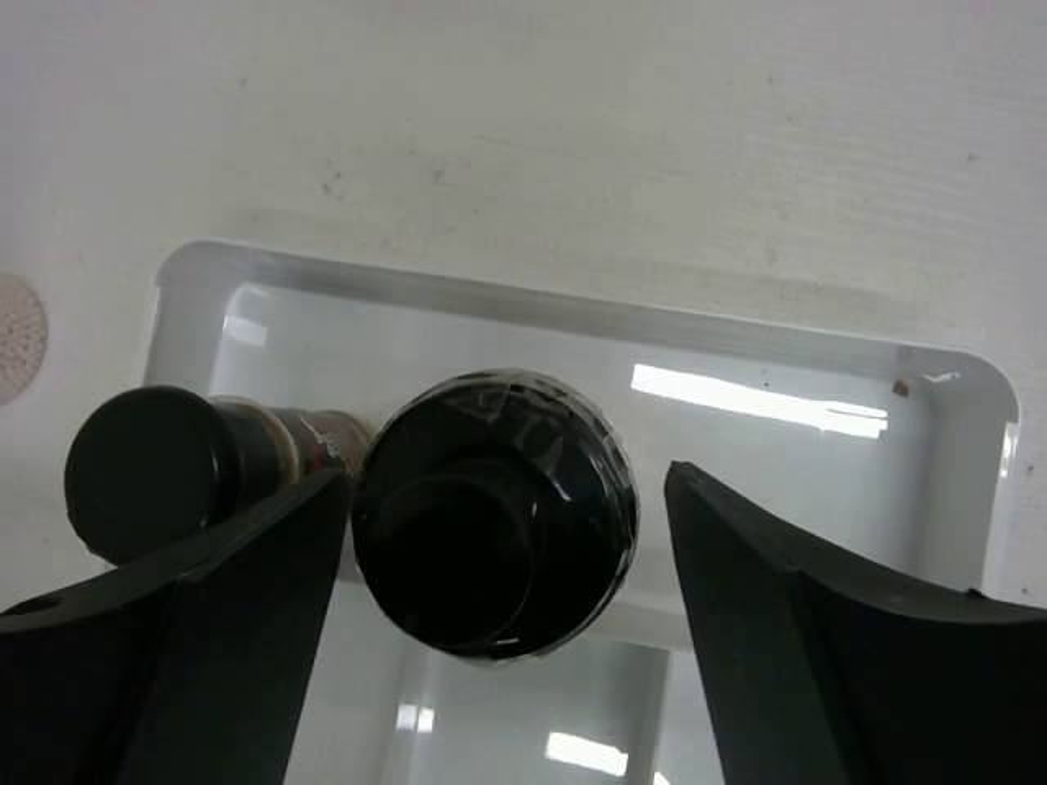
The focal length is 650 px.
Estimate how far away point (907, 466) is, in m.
0.22
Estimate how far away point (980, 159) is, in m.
0.23
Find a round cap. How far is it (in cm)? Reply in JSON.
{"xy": [154, 465], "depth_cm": 13.6}
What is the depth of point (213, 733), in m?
0.09
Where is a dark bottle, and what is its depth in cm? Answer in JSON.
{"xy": [496, 506], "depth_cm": 9.2}
